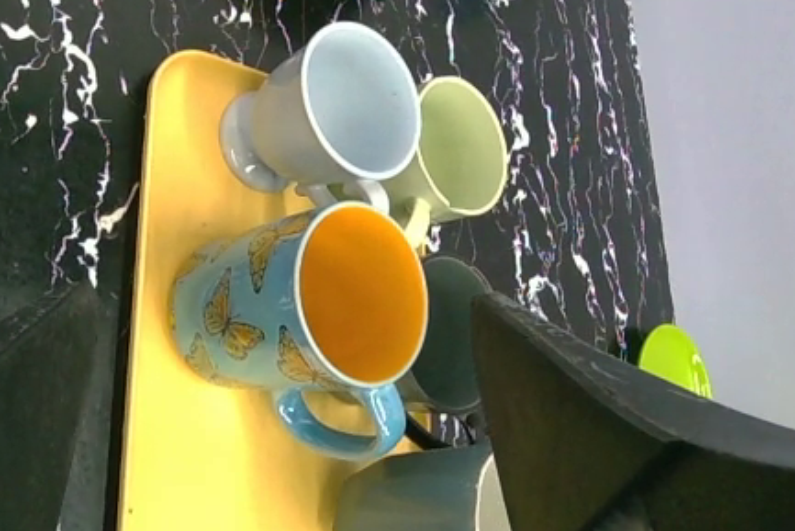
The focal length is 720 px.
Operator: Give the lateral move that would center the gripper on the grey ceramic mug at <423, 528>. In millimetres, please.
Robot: Right by 64 mm
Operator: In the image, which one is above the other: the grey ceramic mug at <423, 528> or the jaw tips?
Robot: The jaw tips
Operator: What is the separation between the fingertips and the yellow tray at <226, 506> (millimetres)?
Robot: 279 mm
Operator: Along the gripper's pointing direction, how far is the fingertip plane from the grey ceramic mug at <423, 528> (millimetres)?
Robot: 28 mm
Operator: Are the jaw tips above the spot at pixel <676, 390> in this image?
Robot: Yes
